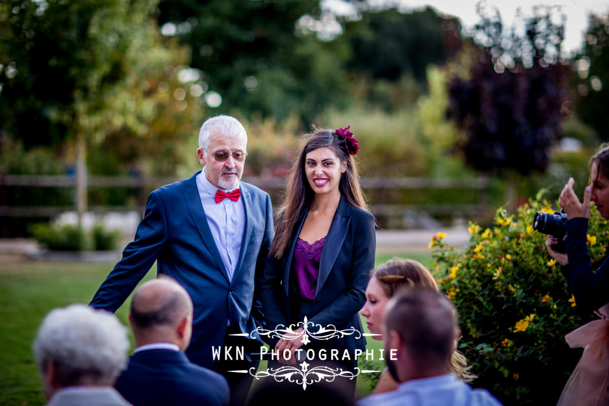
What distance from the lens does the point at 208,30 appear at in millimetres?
28781

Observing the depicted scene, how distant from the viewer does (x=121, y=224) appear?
17.9 m

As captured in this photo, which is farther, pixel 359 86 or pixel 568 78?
pixel 359 86

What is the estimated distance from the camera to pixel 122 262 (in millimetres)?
3211

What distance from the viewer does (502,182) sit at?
21.1 meters

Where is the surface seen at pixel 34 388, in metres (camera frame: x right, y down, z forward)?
(-2.38, 1.64, 5.13)

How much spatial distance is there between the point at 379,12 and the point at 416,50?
3.77 m

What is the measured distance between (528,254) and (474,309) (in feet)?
1.70

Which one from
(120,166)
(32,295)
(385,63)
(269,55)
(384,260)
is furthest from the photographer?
(385,63)

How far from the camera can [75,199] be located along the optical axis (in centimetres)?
1722

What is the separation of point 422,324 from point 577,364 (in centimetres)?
180

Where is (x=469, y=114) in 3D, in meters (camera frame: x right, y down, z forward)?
(4.81, -2.57, 16.95)

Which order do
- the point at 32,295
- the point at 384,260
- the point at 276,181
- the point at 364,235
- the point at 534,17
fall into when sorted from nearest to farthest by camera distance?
the point at 364,235
the point at 32,295
the point at 384,260
the point at 534,17
the point at 276,181

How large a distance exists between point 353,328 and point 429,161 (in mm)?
20111

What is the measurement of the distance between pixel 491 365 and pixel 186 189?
7.18 feet

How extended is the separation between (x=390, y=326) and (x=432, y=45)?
137 feet

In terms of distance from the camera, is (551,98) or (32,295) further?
(551,98)

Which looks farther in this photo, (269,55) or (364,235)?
(269,55)

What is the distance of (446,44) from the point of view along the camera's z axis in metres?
21.3

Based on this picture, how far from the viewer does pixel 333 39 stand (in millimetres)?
35125

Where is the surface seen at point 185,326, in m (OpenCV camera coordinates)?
(-0.47, 0.49, 2.32)

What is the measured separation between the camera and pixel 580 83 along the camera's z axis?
120 feet

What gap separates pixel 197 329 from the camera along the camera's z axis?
3314 millimetres
